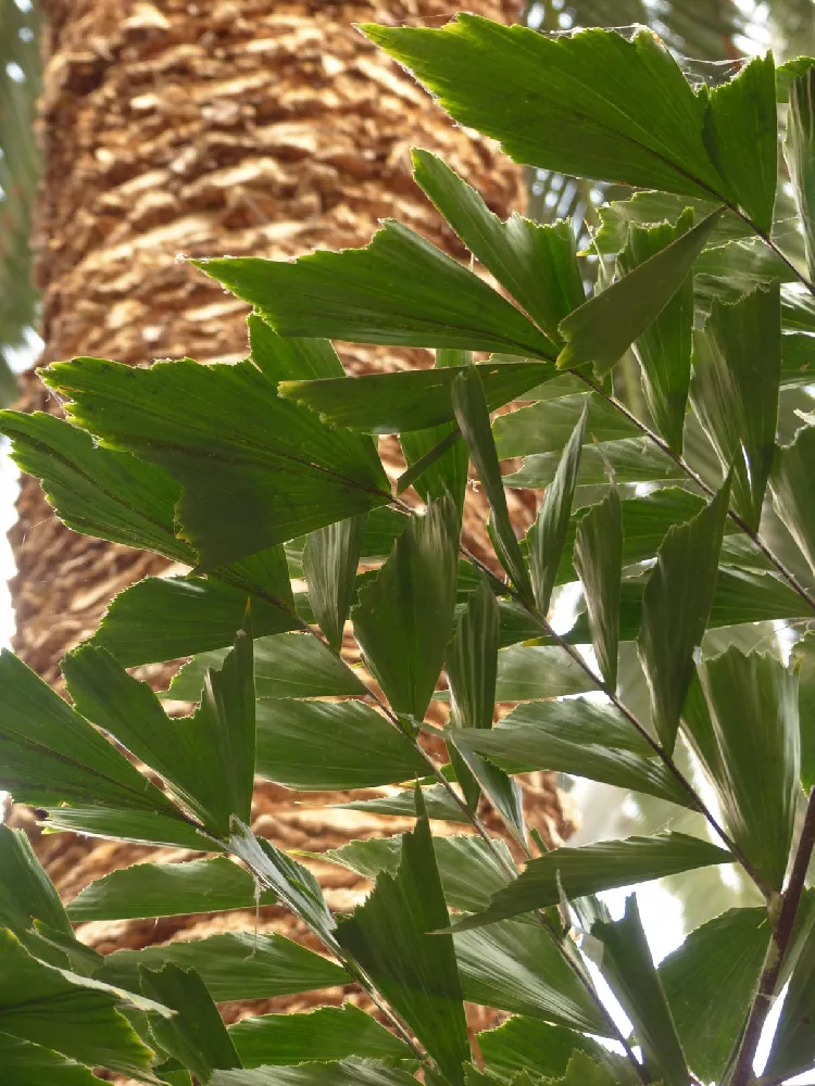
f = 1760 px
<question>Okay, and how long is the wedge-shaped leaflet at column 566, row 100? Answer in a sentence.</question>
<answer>Measured end to end, the wedge-shaped leaflet at column 566, row 100 is approximately 20.0 cm.</answer>
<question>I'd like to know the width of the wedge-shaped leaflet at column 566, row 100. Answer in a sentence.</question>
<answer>The span of the wedge-shaped leaflet at column 566, row 100 from edge to edge is 7.3 cm.</answer>
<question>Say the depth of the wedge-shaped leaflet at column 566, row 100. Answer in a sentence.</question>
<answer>The wedge-shaped leaflet at column 566, row 100 lies at roughly 88.6 cm from the camera.</answer>
